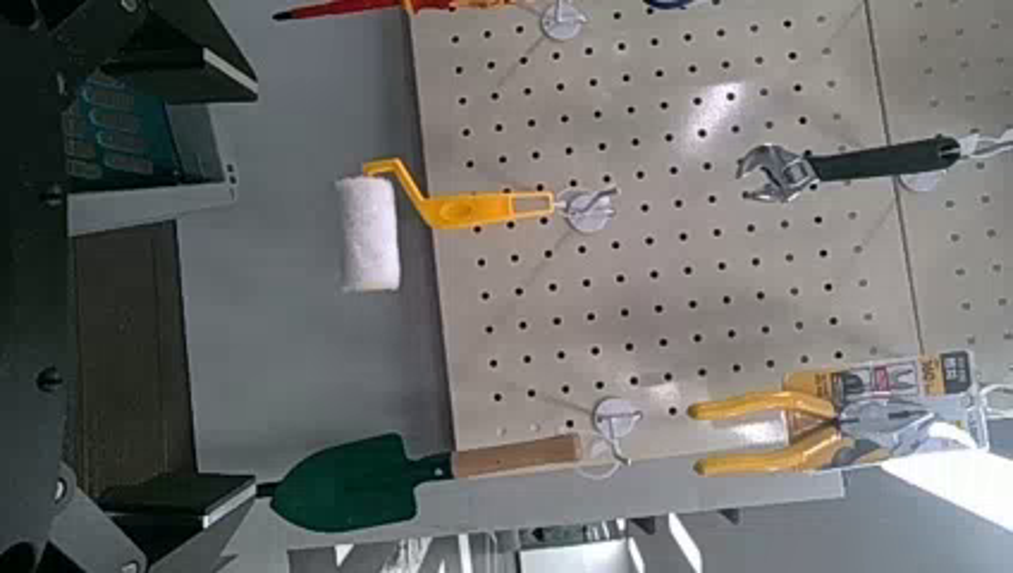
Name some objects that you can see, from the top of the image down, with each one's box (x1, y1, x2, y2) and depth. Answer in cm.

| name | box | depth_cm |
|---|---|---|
| beige pegboard | [413, 0, 917, 458] | 43.6 |
| beige pegboard | [872, 0, 1013, 382] | 43.9 |
| pegboard hook | [557, 189, 619, 234] | 44.0 |
| yellow handled pliers | [688, 392, 937, 475] | 34.1 |
| pegboard hook | [593, 399, 643, 466] | 43.0 |

